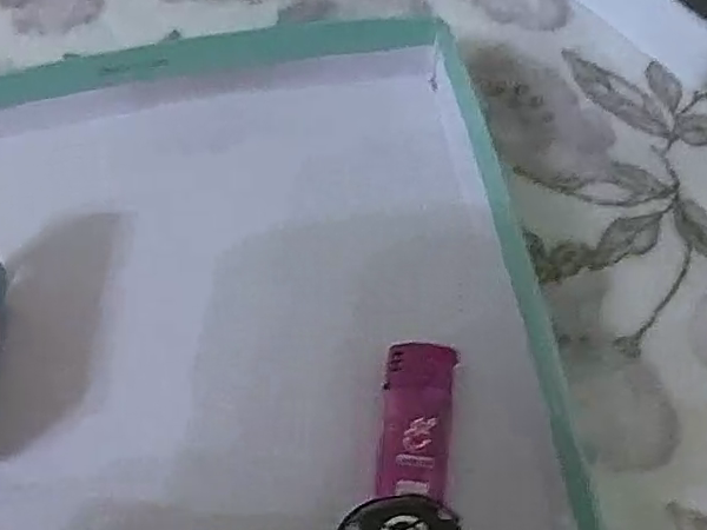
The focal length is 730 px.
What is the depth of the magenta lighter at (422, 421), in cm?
20.3
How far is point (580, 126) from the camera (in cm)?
26.6
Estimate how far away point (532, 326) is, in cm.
20.2
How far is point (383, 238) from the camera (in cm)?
23.5
